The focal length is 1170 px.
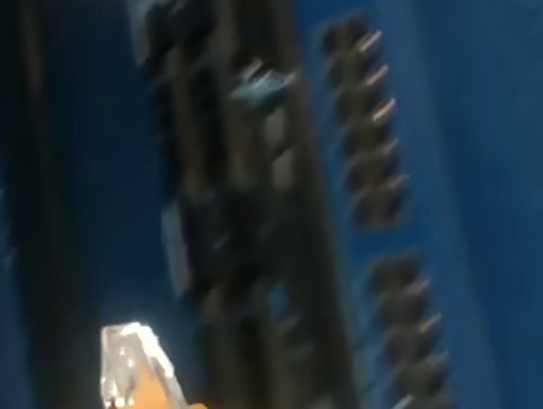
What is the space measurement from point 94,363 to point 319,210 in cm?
18.1

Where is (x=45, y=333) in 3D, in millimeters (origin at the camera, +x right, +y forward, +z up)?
(-119, 608, -68)

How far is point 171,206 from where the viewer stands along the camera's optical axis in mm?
520

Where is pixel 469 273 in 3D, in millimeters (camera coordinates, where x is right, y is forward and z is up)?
(75, 456, -26)

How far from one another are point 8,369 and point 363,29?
27.5 cm

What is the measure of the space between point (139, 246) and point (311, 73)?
0.200 m

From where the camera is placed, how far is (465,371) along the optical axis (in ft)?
1.445

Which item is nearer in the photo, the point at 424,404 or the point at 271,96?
the point at 424,404

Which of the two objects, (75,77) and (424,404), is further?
(75,77)

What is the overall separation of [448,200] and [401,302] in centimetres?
4.3

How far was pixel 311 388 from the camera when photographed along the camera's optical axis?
469 millimetres

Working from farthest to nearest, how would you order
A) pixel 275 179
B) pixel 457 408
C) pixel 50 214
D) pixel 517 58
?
1. pixel 50 214
2. pixel 517 58
3. pixel 275 179
4. pixel 457 408

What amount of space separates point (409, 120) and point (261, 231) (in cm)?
7.9

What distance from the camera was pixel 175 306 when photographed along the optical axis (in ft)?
1.698

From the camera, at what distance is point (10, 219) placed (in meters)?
0.624

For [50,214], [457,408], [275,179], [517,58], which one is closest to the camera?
[457,408]

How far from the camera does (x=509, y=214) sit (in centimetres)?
48.6

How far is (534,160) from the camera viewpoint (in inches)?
20.07

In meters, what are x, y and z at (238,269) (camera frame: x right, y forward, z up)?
(-0.014, 0.495, -0.028)

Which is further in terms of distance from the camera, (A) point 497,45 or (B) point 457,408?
(A) point 497,45

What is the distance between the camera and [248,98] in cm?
49.4

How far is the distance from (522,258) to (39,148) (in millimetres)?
262

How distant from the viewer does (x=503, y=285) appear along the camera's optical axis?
472 mm
